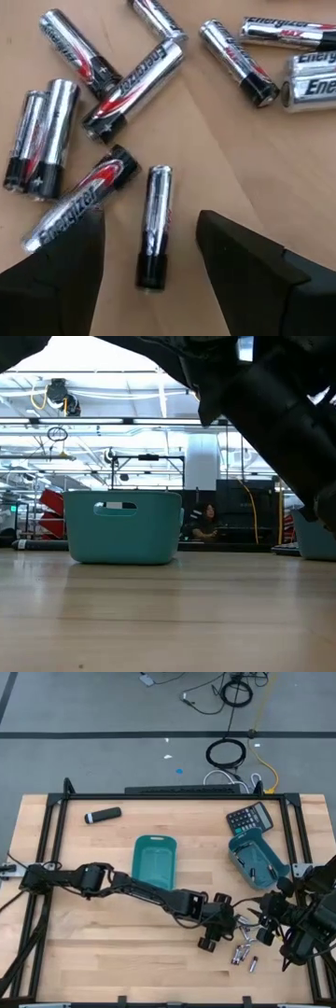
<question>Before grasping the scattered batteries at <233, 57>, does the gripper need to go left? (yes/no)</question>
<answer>no</answer>
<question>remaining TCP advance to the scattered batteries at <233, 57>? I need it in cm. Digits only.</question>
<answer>2.9</answer>
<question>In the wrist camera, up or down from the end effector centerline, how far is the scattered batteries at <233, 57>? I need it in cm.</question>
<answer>up: 5.7</answer>
